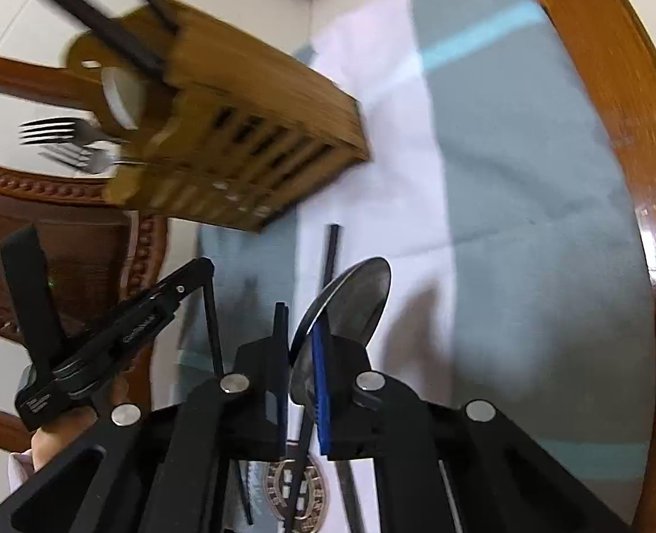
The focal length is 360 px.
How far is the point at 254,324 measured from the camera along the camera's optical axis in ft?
0.992

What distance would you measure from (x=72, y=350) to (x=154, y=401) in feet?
0.613

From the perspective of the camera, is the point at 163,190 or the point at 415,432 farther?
the point at 163,190

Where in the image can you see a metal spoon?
(353,292)

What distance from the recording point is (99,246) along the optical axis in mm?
287

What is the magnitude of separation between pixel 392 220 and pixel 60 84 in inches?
13.80

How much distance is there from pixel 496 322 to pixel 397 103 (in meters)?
0.149

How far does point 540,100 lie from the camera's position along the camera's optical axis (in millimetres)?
133

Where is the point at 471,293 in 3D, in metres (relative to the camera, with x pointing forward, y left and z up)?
(0.163, -0.070, -0.014)

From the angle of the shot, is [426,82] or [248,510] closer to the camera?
[426,82]

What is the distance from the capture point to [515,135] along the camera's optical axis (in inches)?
5.75

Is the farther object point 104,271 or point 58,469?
point 104,271

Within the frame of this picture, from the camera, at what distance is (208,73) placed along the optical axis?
5.65 inches

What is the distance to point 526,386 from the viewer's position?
132 mm

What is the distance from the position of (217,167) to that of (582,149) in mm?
207

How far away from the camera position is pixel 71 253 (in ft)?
0.890

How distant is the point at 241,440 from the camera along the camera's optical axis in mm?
71

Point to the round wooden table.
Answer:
[654,137]

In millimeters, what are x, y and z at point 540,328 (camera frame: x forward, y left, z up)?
(132, -91, -29)
